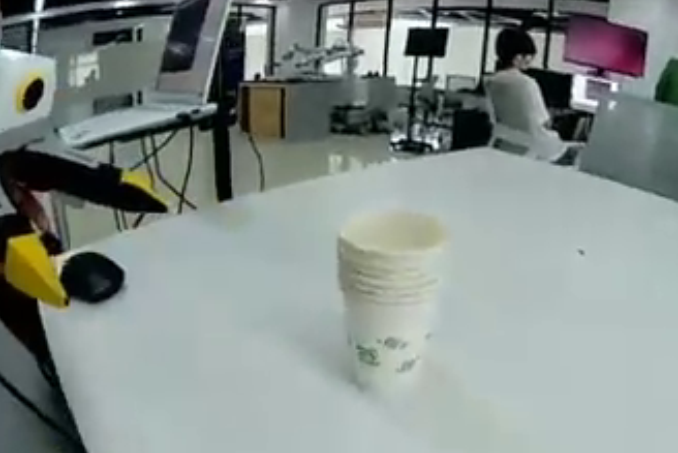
the cup at column 404, row 259 width across (cm): 6.1
camera depth of the cup at column 404, row 259 (cm): 26.1
the cup at column 404, row 259 max extent (cm): 12.8
distance camera to the black mouse (cm): 39.5
